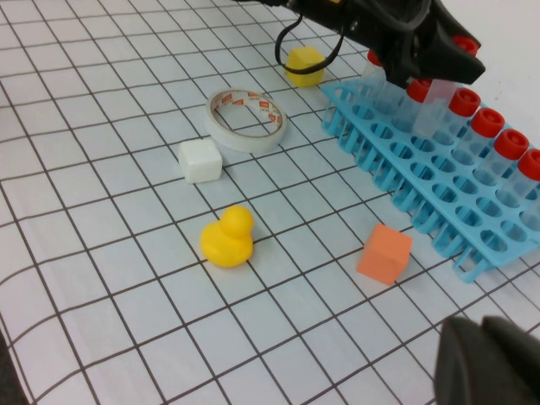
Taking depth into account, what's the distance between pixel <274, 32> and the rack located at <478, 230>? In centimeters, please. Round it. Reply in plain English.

The distance of pixel <274, 32> from the rack located at <478, 230> is about 43 cm.

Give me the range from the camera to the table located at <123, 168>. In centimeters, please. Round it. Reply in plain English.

Seen from the camera, the table located at <123, 168> lies at a depth of 51 cm.

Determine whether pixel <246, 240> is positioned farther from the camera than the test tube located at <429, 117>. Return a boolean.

False

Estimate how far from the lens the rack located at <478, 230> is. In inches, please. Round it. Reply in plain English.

The rack located at <478, 230> appears at a camera distance of 20 in.

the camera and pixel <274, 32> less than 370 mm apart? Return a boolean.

False

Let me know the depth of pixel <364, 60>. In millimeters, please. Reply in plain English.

Pixel <364, 60> has a depth from the camera of 785 mm.

